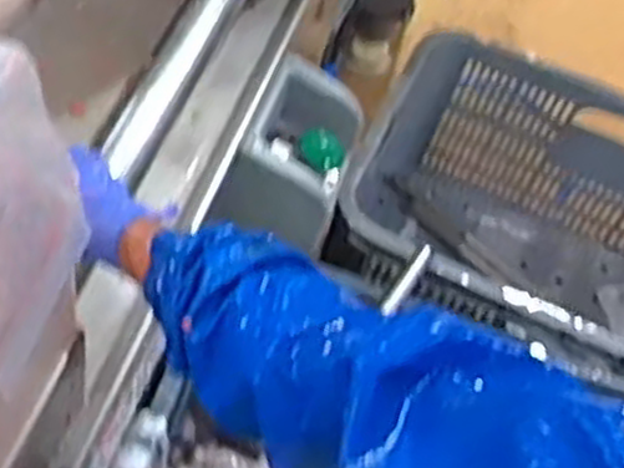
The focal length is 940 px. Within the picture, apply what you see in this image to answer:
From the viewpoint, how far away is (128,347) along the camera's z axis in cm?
67.2

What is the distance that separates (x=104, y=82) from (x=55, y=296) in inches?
14.75

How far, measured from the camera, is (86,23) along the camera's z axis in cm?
87.0

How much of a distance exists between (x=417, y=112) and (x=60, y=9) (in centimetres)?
47.5

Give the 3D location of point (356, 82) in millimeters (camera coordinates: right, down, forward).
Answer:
(85, -295, 1857)

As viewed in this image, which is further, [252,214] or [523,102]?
[523,102]

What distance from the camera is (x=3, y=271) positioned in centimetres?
44.3

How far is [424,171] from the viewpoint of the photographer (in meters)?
1.230

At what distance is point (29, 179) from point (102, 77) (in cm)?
37.2

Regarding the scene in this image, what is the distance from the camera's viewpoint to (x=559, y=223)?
1.235m

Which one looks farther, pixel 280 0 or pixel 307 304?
pixel 280 0

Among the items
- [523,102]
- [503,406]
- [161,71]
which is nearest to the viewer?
[503,406]

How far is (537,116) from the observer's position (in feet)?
3.774

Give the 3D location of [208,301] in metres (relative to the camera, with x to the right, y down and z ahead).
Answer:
(-0.056, 0.037, 0.515)

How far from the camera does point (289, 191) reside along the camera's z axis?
0.851 m

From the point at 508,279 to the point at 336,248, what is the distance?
330mm

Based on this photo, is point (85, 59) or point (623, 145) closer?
point (85, 59)

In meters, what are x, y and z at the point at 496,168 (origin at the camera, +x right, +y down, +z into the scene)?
(0.221, -0.083, 1.217)

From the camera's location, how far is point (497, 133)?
117.8 cm

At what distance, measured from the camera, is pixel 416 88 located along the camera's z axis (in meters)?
1.157

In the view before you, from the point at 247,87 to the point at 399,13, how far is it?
1001 millimetres

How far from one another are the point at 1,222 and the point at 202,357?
5.50 inches

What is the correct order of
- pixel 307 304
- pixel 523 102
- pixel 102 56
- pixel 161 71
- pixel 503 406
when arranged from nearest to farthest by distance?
pixel 503 406, pixel 307 304, pixel 161 71, pixel 102 56, pixel 523 102
